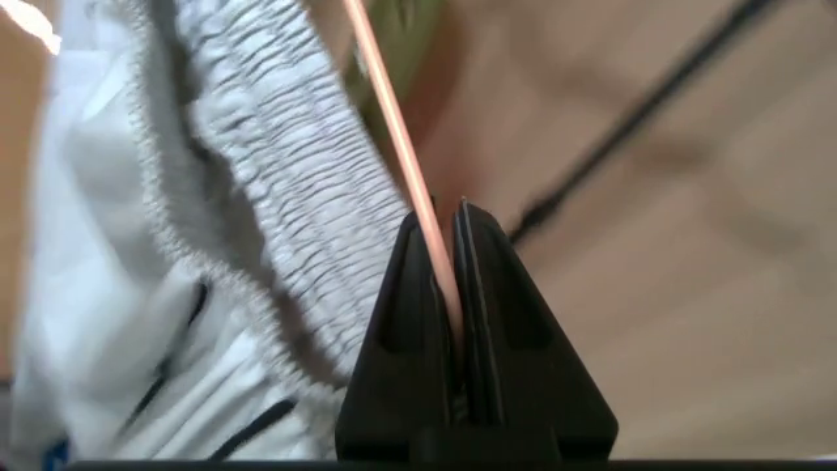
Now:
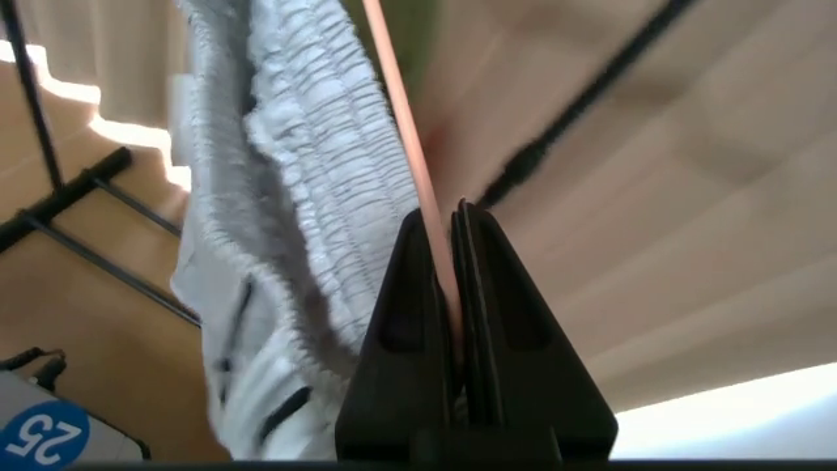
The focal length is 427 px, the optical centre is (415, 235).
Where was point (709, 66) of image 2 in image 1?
[734, 134]
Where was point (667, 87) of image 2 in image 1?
[691, 151]
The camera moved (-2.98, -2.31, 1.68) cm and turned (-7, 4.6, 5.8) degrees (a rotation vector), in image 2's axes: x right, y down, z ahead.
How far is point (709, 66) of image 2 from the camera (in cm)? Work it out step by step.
Same point in image 1: (734, 134)
Lens distortion: small
Corrected for the turn = (734, 134) rotated by (7, -4.6, -5.8) degrees = (681, 54)
Disparity in x = 681 − 709 = -28 px
Pixels from centre = 681 − 415 = 266 px
Depth = (focal length × move right − pixels from centre × move ahead) / disparity = (427 × (-2.98) − 266 × 1.68) / (-28) = (-1272.46 − 446.88) / (-28) = -1719.34 / (-28) = 61.4 cm
